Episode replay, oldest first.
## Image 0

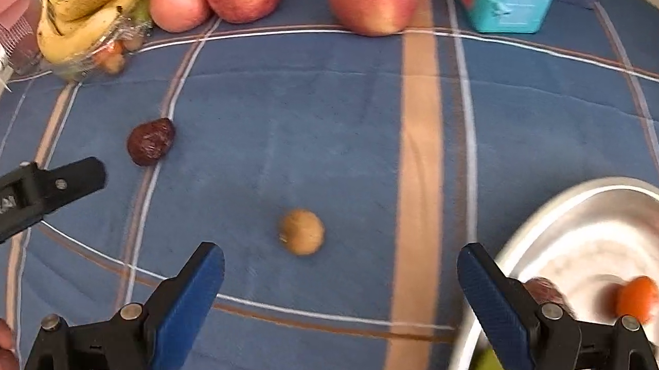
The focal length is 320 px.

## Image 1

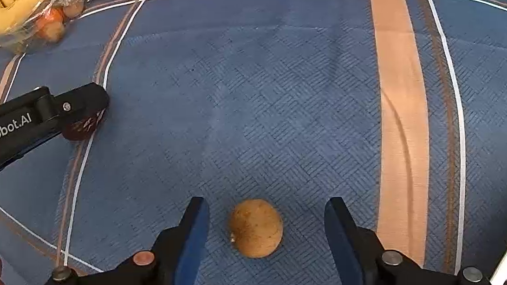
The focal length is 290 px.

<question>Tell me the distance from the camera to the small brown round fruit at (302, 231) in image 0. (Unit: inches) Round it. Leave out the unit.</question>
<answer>7</answer>
